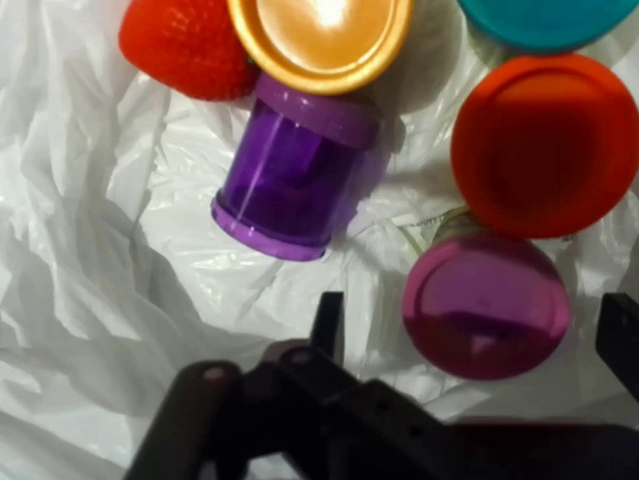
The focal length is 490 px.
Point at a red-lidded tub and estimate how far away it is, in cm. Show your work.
Pixel: (546, 146)
Edges: (541, 56), (552, 238)
Apparent size = sqrt((552 - 541)**2 + (238 - 56)**2) = 182 px
Physical size ~ 5.2 cm
Depth = focal length * physical size / apparent size = 490 * 5.2 / 182 = 14.0 cm
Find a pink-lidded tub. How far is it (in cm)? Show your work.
Pixel: (485, 311)
Edges: (406, 283), (566, 331)
Apparent size = sqrt((566 - 406)**2 + (331 - 283)**2) = 167 px
Physical size ~ 5.3 cm
Depth = focal length * physical size / apparent size = 490 * 5.3 / 167 = 15.6 cm
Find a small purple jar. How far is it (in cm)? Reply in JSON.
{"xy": [292, 181], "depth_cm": 16.6}
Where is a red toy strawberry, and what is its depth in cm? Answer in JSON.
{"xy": [187, 51], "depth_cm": 15.4}
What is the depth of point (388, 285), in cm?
21.0
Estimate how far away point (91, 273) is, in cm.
19.5
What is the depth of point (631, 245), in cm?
18.4
